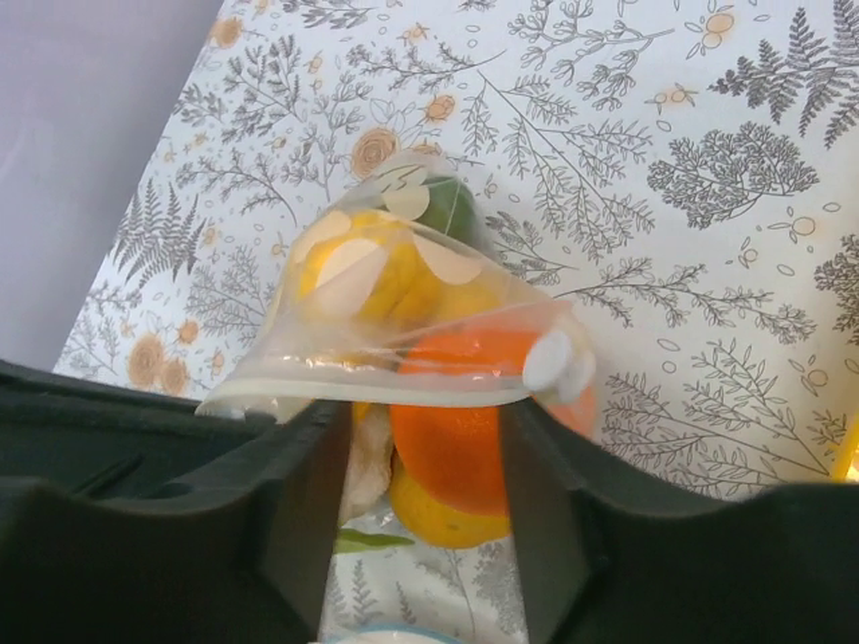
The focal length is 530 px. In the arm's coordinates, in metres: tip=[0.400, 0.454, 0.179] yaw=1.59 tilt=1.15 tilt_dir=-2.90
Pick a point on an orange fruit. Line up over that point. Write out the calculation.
Orange fruit: at (457, 430)
Spot straight below the gripper: (425, 395)
Error right in the image: about 0.003 m
Error up in the image: about -0.009 m
Image right, in the arm's axes = (cos(yaw), sin(yaw)) = (cos(1.59), sin(1.59)) = (-0.019, 1.000)
Image up, in the arm's axes = (-sin(yaw), cos(yaw)) = (-1.000, -0.019)
Move = error right * image right + error up * image up = 0.003 * (-0.019, 1.000) + (-0.009) * (-1.000, -0.019) = (0.009, 0.003) m
Target = tip + move = (0.400, 0.454) + (0.009, 0.003) = (0.409, 0.457) m
Distance to move = sqrt(0.009^2 + 0.003^2) = 0.009 m
Lined up before the move (within 0.02 m)? 0.009 < 0.02, so yes
